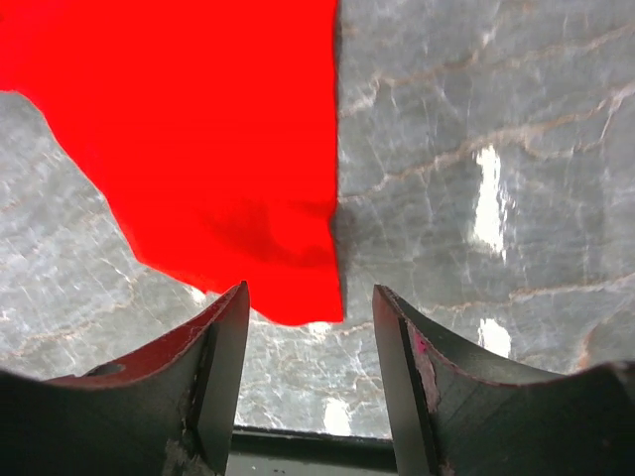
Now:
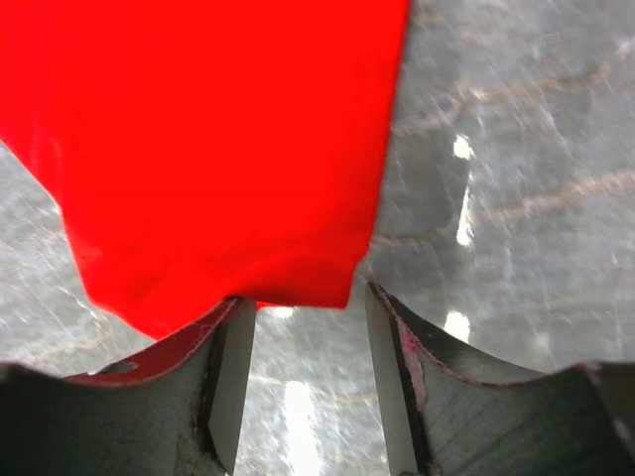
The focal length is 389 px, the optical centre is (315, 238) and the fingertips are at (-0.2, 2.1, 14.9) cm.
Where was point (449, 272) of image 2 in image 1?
[386, 220]
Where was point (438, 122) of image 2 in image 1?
[363, 105]
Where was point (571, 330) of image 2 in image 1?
[485, 260]
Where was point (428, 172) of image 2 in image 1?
[361, 143]
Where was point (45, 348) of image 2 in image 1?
[92, 310]
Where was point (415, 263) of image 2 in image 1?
[360, 215]
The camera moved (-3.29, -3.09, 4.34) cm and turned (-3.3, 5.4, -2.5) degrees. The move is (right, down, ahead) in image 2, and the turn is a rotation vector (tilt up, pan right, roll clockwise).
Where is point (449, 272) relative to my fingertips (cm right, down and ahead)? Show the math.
Same point in image 1: (386, 220)
Lens distortion: small
With the camera's turn undone = (386, 220) rotated by (3.3, -5.4, 2.5) degrees = (350, 200)
Disparity in x = 350 - 449 = -99 px
Pixels from centre = 350 - 315 = 35 px
Depth = (focal length · move right - pixels from centre · move ahead) / disparity = (389 · (-3.29) - 35 · 4.34) / (-99) = (-1279.81 - 151.9) / (-99) = -1431.71 / (-99) = 14.5 cm
Right of the camera = (x - centre x) · depth / focal length = (449 - 315) · 14.5 / 389 = 5.0 cm
Down from the camera = (y - centre y) · depth / focal length = (272 - 238) · 14.5 / 389 = 1.3 cm
From the fingertips = (right, down, depth) - fingertips = (5.0, 1.3, 14.5) - (-0.2, 2.1, 14.9) = (5.2, -0.8, -0.4) cm
Between the fingers? no
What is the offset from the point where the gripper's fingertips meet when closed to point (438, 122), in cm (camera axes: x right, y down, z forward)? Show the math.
Same point in image 1: (363, 105)
Lens distortion: small
With the camera's turn undone = (363, 105) rotated by (3.3, -5.4, 2.5) degrees = (333, 82)
Disparity in x = 333 - 438 = -105 px
Pixels from centre = 333 - 315 = 18 px
Depth = (focal length · move right - pixels from centre · move ahead) / disparity = (389 · (-3.29) - 18 · 4.34) / (-105) = (-1279.81 - 78.12) / (-105) = -1357.93 / (-105) = 12.9 cm
Right of the camera = (x - centre x) · depth / focal length = (438 - 315) · 12.9 / 389 = 4.1 cm
Down from the camera = (y - centre y) · depth / focal length = (122 - 238) · 12.9 / 389 = -3.8 cm
From the fingertips = (right, down, depth) - fingertips = (4.1, -3.8, 12.9) - (-0.2, 2.1, 14.9) = (4.3, -5.9, -2.0) cm
Between the fingers? no
